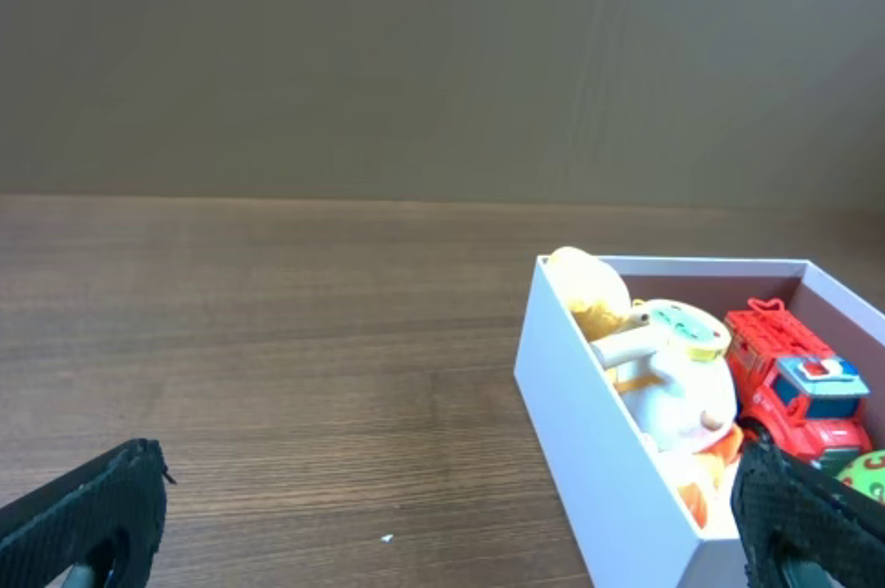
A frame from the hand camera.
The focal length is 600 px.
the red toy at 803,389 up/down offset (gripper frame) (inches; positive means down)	4.9
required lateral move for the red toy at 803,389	right
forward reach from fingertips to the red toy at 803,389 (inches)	6.9
